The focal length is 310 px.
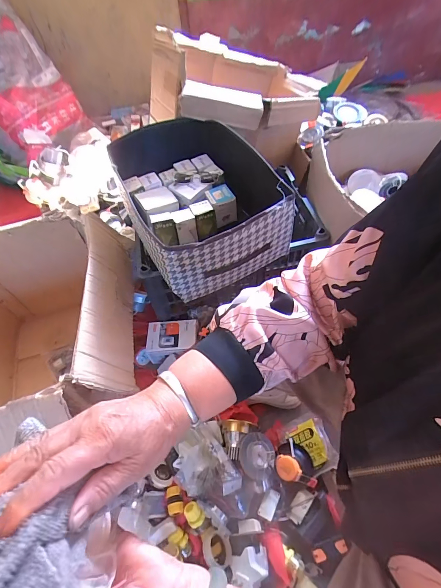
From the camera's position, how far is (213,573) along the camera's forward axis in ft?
0.81

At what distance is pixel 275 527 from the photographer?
644mm

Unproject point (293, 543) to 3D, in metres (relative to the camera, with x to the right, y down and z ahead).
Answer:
(0.146, 0.501, 0.630)

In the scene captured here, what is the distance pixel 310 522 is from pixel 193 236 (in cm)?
67.9

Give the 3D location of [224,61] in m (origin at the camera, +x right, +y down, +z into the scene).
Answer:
(0.014, -0.835, 1.125)

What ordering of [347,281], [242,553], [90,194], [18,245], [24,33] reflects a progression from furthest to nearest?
1. [24,33]
2. [90,194]
3. [18,245]
4. [242,553]
5. [347,281]

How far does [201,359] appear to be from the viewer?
0.31 m

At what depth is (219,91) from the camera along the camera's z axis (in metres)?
0.82

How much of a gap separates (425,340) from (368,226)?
10.2cm

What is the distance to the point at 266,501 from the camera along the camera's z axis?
0.68 m

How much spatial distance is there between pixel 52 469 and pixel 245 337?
0.19m

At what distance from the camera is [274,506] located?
672mm

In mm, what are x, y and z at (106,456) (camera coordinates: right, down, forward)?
(-83, 118, 228)

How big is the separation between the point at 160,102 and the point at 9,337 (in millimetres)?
863

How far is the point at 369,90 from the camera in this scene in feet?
5.61

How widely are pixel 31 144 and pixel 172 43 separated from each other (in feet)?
3.07

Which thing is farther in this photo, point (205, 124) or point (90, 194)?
point (90, 194)

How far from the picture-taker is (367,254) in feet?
0.87

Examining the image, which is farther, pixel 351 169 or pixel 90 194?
pixel 90 194

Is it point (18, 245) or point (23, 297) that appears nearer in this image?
point (18, 245)

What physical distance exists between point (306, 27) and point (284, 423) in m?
1.73

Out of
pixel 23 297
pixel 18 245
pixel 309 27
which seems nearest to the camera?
pixel 18 245

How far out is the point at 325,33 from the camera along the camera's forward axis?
4.888ft
